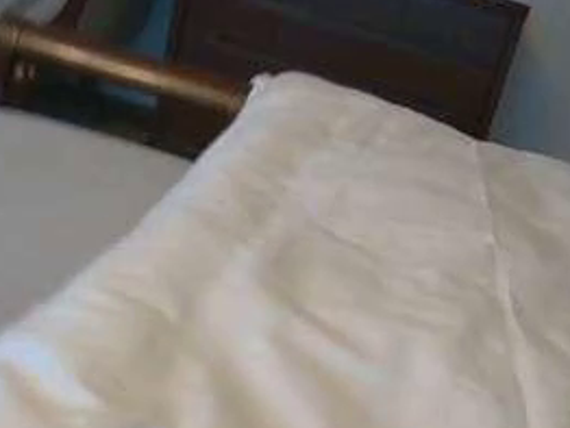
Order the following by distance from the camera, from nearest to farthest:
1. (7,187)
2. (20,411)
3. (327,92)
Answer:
(20,411) < (7,187) < (327,92)

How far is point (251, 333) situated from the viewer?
1.686 ft

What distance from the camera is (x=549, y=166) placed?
4.539 feet

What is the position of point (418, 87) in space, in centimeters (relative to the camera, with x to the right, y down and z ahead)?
(46.6, -42.8, 300.8)

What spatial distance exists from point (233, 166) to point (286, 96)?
491 mm

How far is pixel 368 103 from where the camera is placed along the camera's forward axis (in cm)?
144.8

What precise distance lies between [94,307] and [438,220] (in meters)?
0.436

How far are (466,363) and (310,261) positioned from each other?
172mm

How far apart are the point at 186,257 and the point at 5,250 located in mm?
455

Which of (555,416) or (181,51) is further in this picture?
(181,51)

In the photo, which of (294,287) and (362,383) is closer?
(362,383)

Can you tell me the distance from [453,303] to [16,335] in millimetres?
311

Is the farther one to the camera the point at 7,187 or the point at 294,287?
the point at 7,187

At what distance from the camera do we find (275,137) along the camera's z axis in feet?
3.567

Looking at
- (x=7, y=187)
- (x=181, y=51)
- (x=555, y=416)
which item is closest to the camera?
(x=555, y=416)

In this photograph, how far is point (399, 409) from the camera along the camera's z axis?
18.11 inches

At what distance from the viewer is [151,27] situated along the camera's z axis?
3405 millimetres

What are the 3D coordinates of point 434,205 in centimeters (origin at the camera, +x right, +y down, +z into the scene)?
(15.7, -0.8, 90.0)

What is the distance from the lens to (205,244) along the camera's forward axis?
25.11 inches

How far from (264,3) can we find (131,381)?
269.5 centimetres

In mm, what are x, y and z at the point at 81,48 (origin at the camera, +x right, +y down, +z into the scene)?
(-353, -286, 1633)

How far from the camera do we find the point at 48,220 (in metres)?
1.114

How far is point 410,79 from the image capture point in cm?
300.3
